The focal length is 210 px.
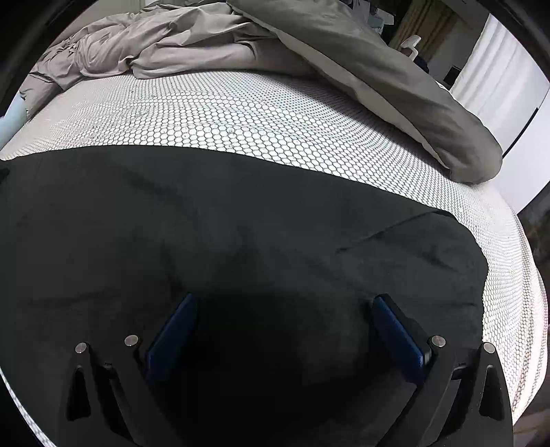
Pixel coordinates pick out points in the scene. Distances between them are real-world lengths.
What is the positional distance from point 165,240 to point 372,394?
0.487 feet

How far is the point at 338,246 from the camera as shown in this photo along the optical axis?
0.447ft

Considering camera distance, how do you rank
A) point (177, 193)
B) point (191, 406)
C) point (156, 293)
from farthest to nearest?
1. point (177, 193)
2. point (156, 293)
3. point (191, 406)

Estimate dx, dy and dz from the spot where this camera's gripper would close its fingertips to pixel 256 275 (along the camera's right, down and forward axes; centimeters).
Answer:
(-1.5, -1.5, -1.4)

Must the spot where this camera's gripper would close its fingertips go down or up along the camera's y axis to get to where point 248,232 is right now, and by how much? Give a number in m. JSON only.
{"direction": "up", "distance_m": 0.038}

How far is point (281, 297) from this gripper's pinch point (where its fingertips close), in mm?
20

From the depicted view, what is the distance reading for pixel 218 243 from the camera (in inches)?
4.76

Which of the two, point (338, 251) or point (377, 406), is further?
point (338, 251)

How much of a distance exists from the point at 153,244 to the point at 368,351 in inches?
5.45

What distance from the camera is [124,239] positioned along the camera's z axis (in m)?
0.108

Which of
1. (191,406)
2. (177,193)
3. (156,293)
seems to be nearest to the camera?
(191,406)

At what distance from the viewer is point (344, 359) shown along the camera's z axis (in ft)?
0.309

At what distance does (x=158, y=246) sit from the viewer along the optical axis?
0.111 m

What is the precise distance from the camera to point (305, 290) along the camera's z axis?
11.4 cm

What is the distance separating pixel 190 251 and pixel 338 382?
108 mm

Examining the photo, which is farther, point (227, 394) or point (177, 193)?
point (177, 193)

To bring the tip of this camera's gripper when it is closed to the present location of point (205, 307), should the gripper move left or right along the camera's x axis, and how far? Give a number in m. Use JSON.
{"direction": "left", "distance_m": 0.040}

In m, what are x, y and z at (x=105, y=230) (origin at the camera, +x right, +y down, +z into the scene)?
(-0.118, -0.003, 0.107)

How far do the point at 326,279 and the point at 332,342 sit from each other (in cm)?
3.8

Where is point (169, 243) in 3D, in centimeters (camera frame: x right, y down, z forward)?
(-6.6, 0.5, 11.3)

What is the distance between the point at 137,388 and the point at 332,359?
3.54 inches

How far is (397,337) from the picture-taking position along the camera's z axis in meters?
0.074

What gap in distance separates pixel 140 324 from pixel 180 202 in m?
0.083

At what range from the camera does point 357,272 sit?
0.418 ft

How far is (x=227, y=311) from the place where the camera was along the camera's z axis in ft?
0.331

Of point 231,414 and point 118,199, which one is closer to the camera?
point 231,414

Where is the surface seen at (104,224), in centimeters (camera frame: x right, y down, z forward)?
(-12.2, -0.8, 10.9)
